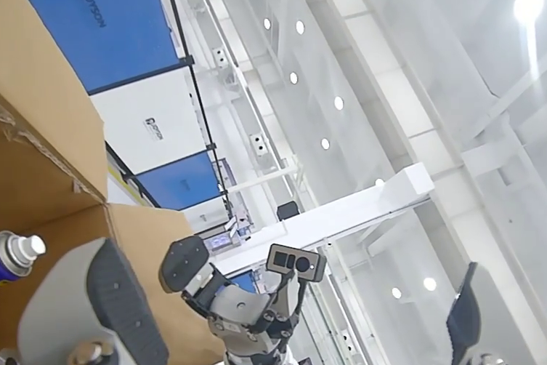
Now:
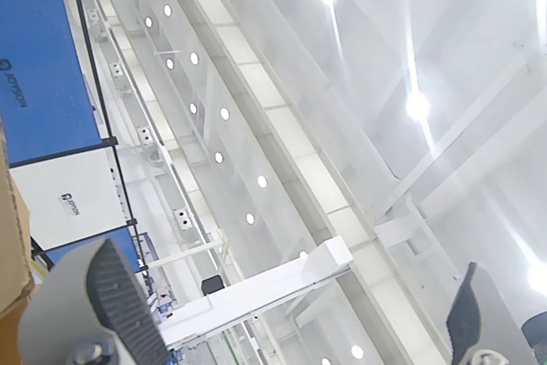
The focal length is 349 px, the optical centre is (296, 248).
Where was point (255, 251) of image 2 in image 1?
[329, 178]
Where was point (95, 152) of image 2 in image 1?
[173, 73]
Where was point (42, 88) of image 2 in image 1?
[116, 7]
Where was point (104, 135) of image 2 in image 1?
[181, 55]
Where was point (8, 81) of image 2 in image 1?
out of view
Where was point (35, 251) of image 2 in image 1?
[127, 175]
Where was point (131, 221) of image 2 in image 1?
[211, 146]
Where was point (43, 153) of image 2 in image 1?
[123, 79]
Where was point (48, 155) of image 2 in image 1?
[127, 81]
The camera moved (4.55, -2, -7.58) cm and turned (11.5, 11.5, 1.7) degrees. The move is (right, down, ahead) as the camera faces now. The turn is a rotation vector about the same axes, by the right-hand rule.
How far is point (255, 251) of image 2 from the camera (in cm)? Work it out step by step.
Same point in image 1: (329, 178)
Lens distortion: small
With the camera's turn undone = (329, 178) rotated by (-11.5, -11.5, -1.7) degrees = (258, 249)
Parallax in x = 258 − 255 = 3 px, too small to triangulate
Estimated depth ≈ 648.1 cm
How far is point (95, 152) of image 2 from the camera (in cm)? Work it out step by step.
Same point in image 1: (173, 73)
Lens distortion: too large to triangulate
Estimated depth ≈ 288.3 cm
